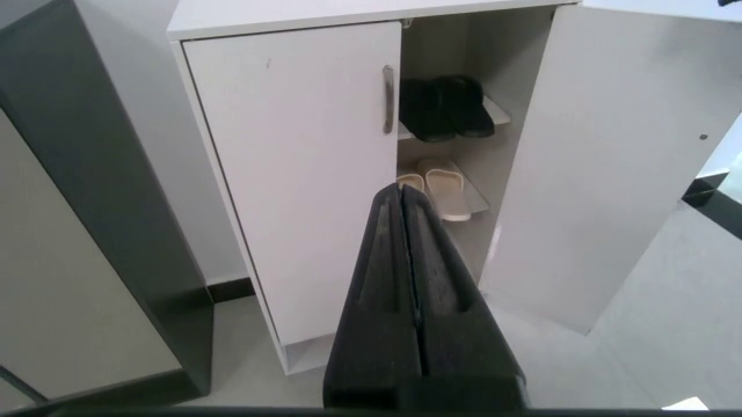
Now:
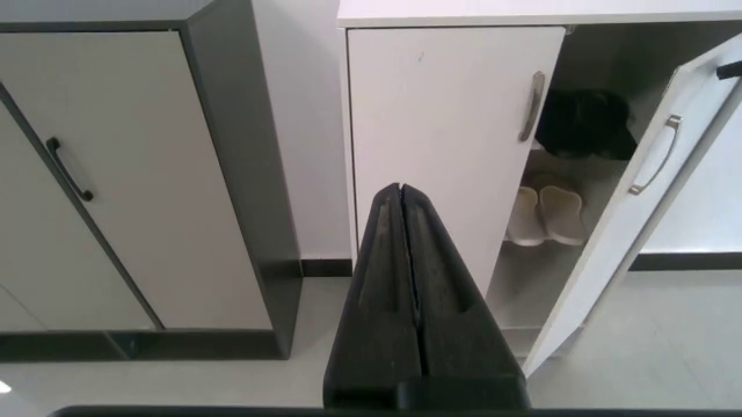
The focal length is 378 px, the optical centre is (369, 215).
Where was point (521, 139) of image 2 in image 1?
[385, 131]
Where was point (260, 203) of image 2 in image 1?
[137, 237]
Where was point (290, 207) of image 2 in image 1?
[182, 235]
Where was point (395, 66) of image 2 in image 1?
[244, 75]
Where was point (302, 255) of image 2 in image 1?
[207, 281]
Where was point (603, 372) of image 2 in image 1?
[511, 329]
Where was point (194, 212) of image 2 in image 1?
[52, 262]
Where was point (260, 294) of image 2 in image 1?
[158, 335]
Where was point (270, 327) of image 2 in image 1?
[179, 366]
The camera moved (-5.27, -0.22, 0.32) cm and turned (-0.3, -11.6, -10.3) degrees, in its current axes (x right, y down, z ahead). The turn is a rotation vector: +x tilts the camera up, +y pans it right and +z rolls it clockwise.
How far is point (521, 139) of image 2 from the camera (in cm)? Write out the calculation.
Same point in image 1: (385, 131)
Lens distortion: small
Without the rotation = (385, 131) rotated by (0.3, 11.6, 10.3) degrees = (479, 137)
Disparity in x = 479 − 521 = -42 px
Pixels from centre = 479 − 369 = 110 px
Depth = (focal length × move right − pixels from centre × move ahead) ÷ disparity = (378 × (-5.27) − 110 × 0.32) ÷ (-42) = (-1992.06 − 35.2) ÷ (-42) = -2027.26 ÷ (-42) = 48.3 cm
